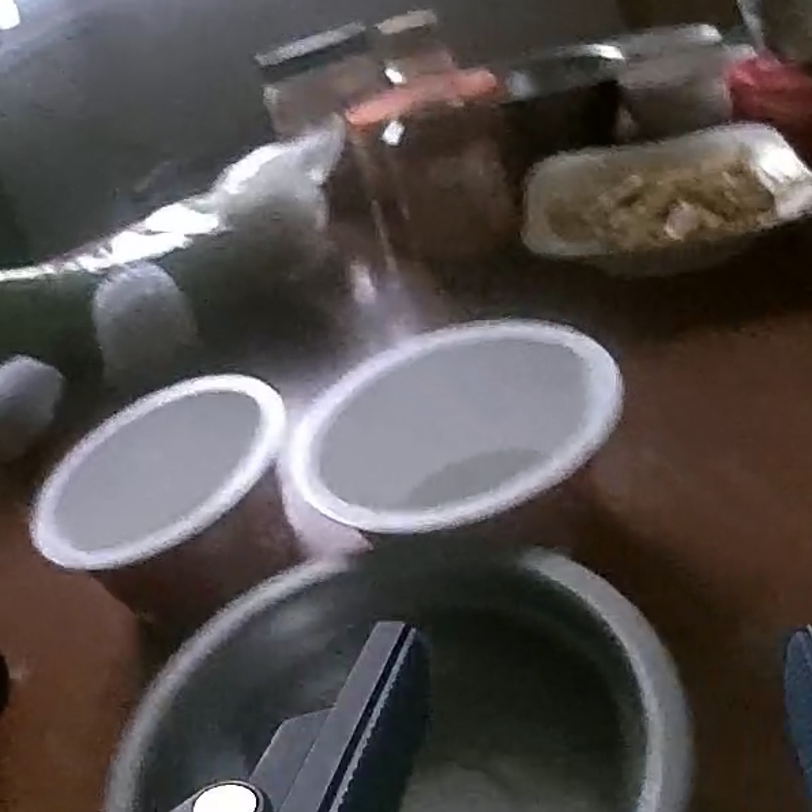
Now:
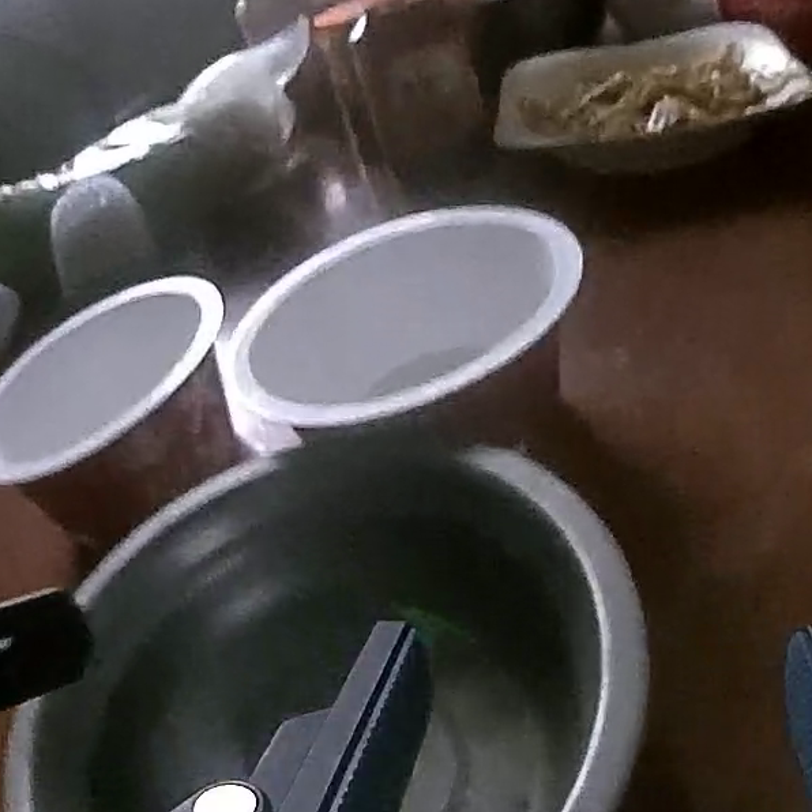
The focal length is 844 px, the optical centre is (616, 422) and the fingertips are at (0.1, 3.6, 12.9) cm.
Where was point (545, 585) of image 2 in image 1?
[595, 673]
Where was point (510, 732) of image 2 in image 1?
[561, 799]
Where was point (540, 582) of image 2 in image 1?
[591, 671]
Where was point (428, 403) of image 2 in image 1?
[487, 514]
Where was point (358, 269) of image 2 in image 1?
[411, 380]
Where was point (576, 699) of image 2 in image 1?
[623, 768]
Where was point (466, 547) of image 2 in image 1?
[521, 641]
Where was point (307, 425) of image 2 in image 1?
[374, 530]
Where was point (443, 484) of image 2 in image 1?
[498, 584]
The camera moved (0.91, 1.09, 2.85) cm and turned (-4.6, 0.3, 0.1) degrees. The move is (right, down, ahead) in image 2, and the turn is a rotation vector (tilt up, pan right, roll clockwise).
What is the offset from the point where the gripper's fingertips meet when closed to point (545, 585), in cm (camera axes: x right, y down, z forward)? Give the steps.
Same point in image 1: (595, 673)
Lens distortion: small
Corrected for the turn = (595, 673) rotated by (4.6, -0.3, -0.1) degrees = (591, 601)
Parallax in x = 591 − 545 = 46 px
Pixels from centre = 591 − 616 = -25 px
Depth = (focal length × move right − pixels from centre × move ahead) / parallax = (844 × 0.91 − (-25) × 2.85) / 46 = (768.04 − (-71.25)) / 46 = 839.29 / 46 = 18.2 cm
Right of the camera = (x − centre x) × depth / focal length = (545 − 616) × 18.2 / 844 = -1.5 cm
Down from the camera = (y − centre y) × depth / focal length = (585 − 422) × 18.2 / 844 = 3.5 cm
From the fingertips = (right, down, depth) − fingertips = (-1.5, 3.5, 18.2) − (0.1, 3.6, 12.9) = (-1.6, -0.1, 5.3) cm
Would the fingertips close on that exact spot? no
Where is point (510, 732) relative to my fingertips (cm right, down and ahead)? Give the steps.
Same point in image 1: (561, 799)
Lens distortion: large, but it has little effect on this depth
Corrected for the turn = (561, 799) rotated by (4.6, -0.3, -0.1) degrees = (559, 721)
Parallax in x = 559 − 510 = 49 px
Pixels from centre = 559 − 616 = -57 px
Depth = (focal length × move right − pixels from centre × move ahead) / parallax = (844 × 0.91 − (-57) × 2.85) / 49 = (768.04 − (-162.45)) / 49 = 930.49 / 49 = 19.0 cm
Right of the camera ≈ -2.5 cm
Down from the camera ≈ 7.4 cm
From the fingertips = (right, down, depth) − fingertips = (-2.5, 7.4, 19.0) − (0.1, 3.6, 12.9) = (-2.6, 3.8, 6.1) cm
Would the fingertips close on that exact spot? no
